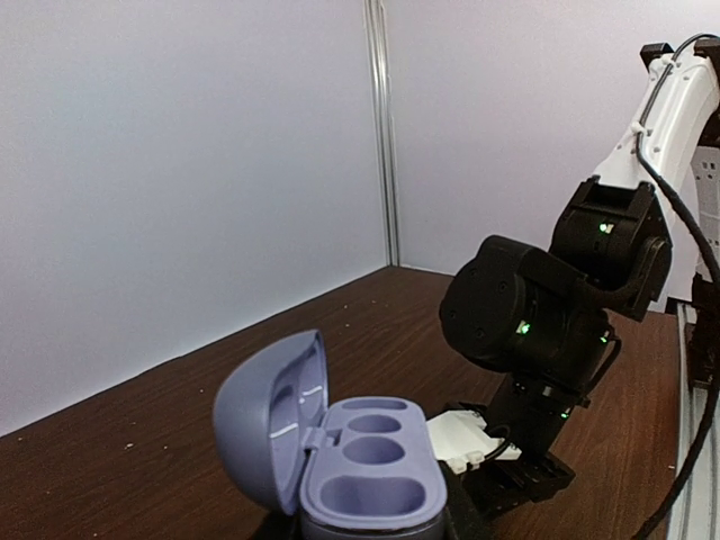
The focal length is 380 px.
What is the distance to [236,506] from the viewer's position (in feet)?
0.982

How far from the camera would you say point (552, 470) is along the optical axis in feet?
0.732

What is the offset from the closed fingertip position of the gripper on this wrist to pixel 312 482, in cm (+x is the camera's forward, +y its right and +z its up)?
(-2.8, -1.2, 1.4)

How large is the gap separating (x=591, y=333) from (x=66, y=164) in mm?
677

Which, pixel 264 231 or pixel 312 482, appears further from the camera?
pixel 264 231

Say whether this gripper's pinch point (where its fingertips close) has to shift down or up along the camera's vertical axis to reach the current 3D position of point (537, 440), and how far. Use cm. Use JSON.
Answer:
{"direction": "down", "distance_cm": 5.3}

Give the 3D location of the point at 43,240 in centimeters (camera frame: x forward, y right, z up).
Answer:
(42.2, -49.4, 6.3)

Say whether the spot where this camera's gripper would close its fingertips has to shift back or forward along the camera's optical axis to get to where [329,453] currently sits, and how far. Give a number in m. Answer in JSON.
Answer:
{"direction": "back", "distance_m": 0.022}

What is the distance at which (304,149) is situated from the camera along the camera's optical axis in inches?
30.70

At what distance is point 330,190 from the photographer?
0.852 meters

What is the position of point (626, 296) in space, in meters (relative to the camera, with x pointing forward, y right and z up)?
(0.191, 0.154, -0.009)

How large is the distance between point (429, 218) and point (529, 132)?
0.342 meters

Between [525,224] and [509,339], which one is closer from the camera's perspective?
[509,339]

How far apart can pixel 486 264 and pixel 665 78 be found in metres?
0.254

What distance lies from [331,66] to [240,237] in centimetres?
46.2

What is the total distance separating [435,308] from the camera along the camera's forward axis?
0.707 meters

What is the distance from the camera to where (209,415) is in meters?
0.439

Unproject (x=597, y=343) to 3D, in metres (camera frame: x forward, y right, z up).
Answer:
(0.210, 0.147, -0.040)

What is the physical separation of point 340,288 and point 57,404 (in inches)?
24.91

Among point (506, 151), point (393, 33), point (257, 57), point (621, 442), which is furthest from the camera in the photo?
point (393, 33)

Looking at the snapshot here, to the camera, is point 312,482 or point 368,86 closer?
point 312,482

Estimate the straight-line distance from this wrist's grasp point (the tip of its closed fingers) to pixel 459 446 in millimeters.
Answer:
134

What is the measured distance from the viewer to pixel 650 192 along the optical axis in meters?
0.196

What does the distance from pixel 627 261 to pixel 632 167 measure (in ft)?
0.266

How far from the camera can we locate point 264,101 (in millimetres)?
683

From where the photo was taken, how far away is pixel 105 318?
20.20 inches

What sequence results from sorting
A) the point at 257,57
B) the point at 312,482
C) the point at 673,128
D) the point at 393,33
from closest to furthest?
the point at 312,482
the point at 673,128
the point at 257,57
the point at 393,33
